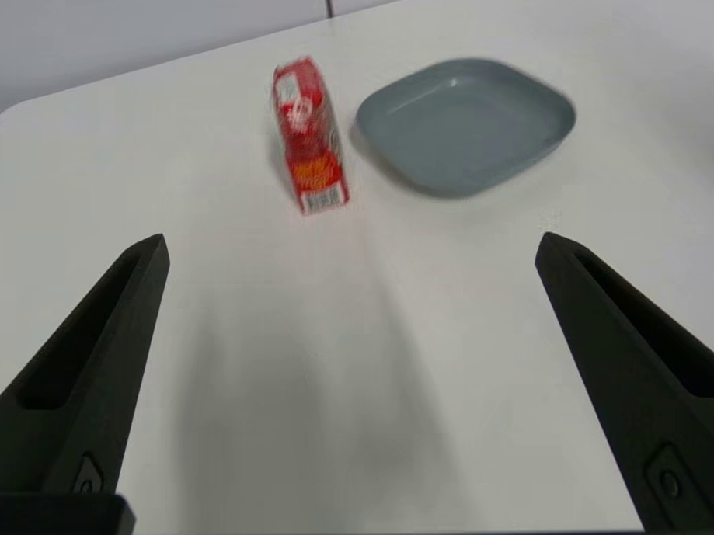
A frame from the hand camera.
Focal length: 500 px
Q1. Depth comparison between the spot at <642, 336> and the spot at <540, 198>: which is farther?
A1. The spot at <540, 198>.

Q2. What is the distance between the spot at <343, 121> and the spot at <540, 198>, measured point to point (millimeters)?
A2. 171 mm.

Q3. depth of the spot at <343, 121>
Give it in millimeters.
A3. 413 mm.

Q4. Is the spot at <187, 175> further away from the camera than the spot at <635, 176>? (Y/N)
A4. Y.

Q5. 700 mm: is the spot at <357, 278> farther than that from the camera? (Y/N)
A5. N.

